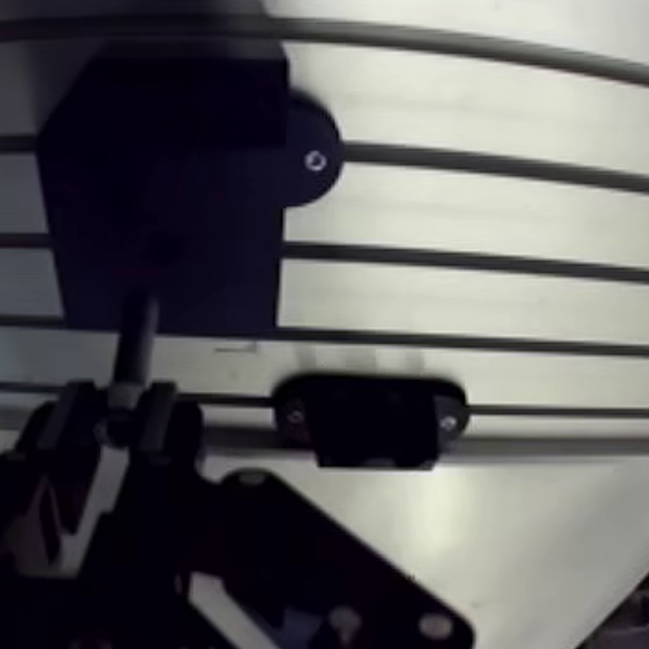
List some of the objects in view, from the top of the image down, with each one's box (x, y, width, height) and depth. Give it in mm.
1. black plastic bracket: [37, 41, 305, 296]; 202 mm
2. black plastic bracket: [273, 374, 197, 95]; 358 mm

